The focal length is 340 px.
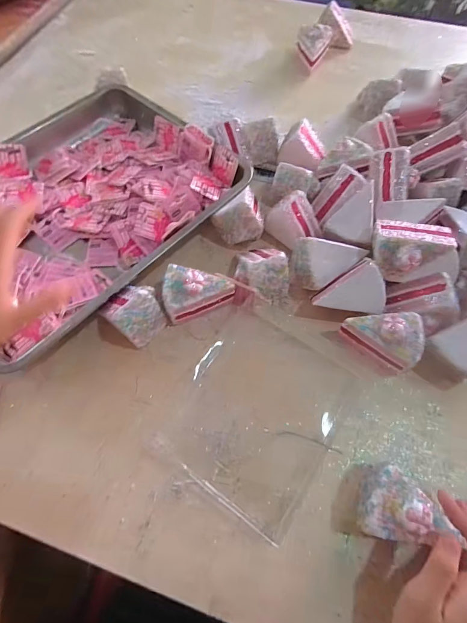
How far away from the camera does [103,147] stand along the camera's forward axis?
57.3 centimetres

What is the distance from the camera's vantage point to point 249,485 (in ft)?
1.193

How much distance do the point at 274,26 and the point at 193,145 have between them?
471 mm

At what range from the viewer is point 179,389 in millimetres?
406

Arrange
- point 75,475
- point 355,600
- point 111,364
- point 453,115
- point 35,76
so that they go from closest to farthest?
point 355,600, point 75,475, point 111,364, point 453,115, point 35,76

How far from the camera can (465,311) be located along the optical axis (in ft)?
1.410

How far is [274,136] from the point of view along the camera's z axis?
555 millimetres

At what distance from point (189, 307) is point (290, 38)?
696 millimetres

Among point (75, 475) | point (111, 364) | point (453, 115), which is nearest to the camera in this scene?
point (75, 475)

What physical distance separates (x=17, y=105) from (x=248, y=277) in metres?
0.629

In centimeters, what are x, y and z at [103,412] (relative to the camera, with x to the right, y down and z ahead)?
(-15.2, 11.8, 39.7)

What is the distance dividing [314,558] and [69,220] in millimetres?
530

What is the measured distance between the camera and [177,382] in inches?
16.13

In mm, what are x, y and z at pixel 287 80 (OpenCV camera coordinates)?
(109, -468, 687)

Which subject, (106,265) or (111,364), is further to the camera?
(106,265)

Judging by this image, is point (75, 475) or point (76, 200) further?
point (76, 200)

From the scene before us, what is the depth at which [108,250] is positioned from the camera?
0.491 metres

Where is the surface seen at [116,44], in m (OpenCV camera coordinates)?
(-0.261, -0.594, 0.756)

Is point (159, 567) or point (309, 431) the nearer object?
point (159, 567)

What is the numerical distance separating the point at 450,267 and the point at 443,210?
101 millimetres

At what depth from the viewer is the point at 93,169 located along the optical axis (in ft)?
1.787

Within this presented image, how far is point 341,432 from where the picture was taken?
1.282 feet

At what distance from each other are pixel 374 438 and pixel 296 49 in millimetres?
764
